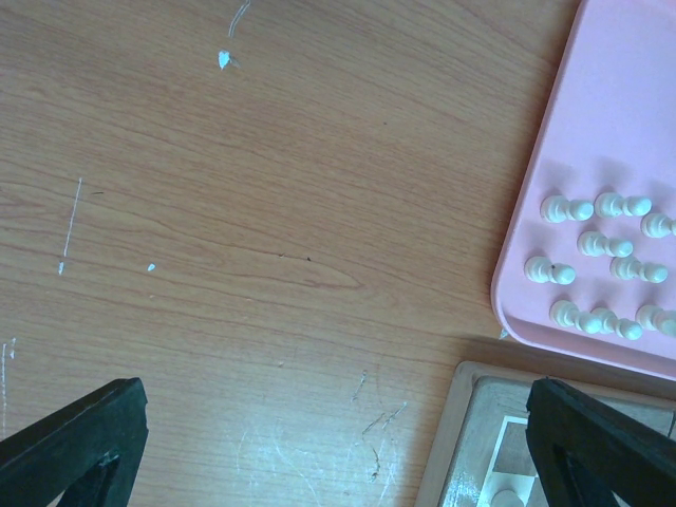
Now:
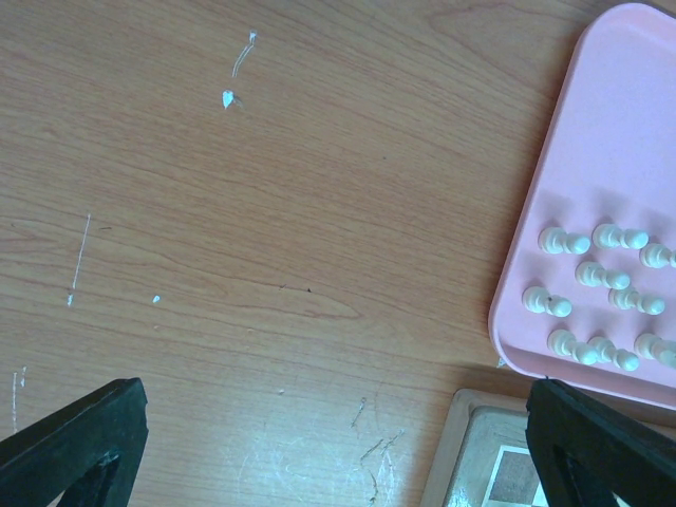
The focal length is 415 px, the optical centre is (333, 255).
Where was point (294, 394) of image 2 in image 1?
[294, 366]
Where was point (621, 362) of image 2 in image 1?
[624, 332]
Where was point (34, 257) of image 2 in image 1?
[23, 222]
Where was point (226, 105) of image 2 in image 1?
[222, 65]
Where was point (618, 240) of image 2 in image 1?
[620, 208]
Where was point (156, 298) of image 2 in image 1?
[151, 266]
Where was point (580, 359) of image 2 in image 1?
[583, 328]
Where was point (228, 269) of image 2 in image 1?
[226, 237]
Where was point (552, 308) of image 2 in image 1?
[556, 276]
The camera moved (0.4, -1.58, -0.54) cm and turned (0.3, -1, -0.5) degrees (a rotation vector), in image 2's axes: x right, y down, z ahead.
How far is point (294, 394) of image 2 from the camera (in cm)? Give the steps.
Same point in image 1: (294, 366)
Lens distortion: small
With the camera's turn undone = (294, 366) rotated by (-0.3, 1, 0.5) degrees = (300, 368)
Shift in y = 368 - 394 = -26 px
Pixels from centre = 368 - 255 = 113 px
Depth = (focal length * move down - pixels from centre * move ahead) / shift = (415 * (-1.58) - 113 * (-0.54)) / (-26) = (-655.7 - (-61.02)) / (-26) = -594.68 / (-26) = 22.9 cm
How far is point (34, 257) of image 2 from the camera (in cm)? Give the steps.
Same point in image 1: (23, 222)
Lens distortion: small
With the camera's turn undone = (23, 222) rotated by (-0.3, 1, 0.5) degrees = (35, 222)
Shift in y = 222 - 257 = -35 px
Pixels from centre = 222 - 255 = -33 px
Depth = (focal length * move down - pixels from centre * move ahead) / shift = (415 * (-1.58) - (-33) * (-0.54)) / (-35) = (-655.7 - 17.82) / (-35) = -673.52 / (-35) = 19.2 cm
